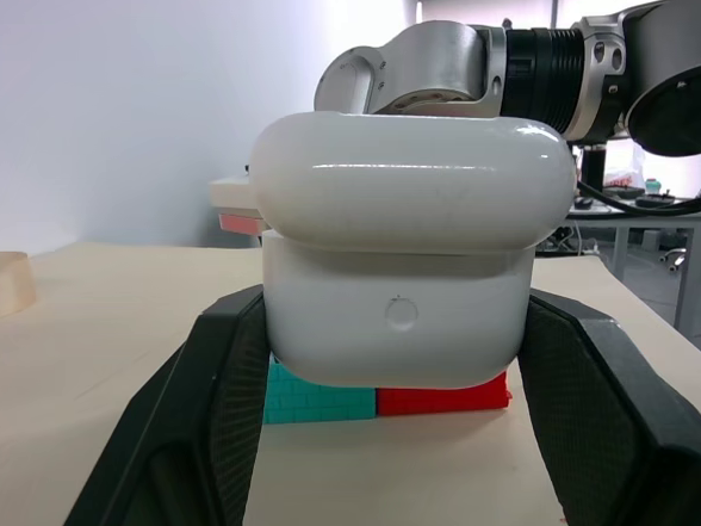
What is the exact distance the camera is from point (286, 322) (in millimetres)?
87

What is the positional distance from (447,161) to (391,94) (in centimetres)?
19.4

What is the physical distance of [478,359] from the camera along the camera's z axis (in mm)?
86

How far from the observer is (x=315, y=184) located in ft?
0.243

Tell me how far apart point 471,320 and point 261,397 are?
4.2cm

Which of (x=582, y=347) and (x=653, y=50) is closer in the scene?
(x=582, y=347)

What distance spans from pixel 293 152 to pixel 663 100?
0.238 metres

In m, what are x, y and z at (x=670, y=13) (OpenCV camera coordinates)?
(0.161, -0.125, 0.233)

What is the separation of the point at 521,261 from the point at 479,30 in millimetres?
213

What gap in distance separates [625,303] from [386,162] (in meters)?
0.524

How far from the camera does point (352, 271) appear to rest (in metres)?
0.084

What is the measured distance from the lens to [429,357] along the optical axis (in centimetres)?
8.6

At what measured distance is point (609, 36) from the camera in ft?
0.788

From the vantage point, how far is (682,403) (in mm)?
60

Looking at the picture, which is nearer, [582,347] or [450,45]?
[582,347]

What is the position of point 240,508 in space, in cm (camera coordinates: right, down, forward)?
(-1.7, 3.8, 7.2)

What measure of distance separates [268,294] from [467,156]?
0.143 ft

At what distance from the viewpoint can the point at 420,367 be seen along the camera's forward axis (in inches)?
3.42

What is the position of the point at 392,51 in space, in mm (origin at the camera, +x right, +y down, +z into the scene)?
(23, -116, 259)

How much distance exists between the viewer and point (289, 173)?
7.5cm
